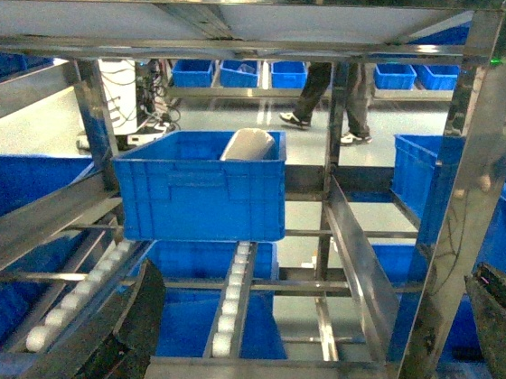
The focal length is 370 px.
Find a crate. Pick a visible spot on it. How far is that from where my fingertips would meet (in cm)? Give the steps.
Where the fingertips would meet: at (319, 282), depth ≈ 10.0 cm
Crate: at (182, 195), depth ≈ 67.2 cm
Forward = object depth - fingertip depth = 67.2 - 10.0 = 57.2 cm
Right of the fingertips ≈ -20.0 cm
Down from the fingertips ≈ -3.1 cm
Distance = sqrt(forward^2 + right^2 + down^2) = sqrt(57.2^2 + (-20.0)^2 + (-3.1)^2) = 60.7 cm
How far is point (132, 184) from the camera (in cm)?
66.5
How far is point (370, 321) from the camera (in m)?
0.532
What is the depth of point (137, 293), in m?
0.084
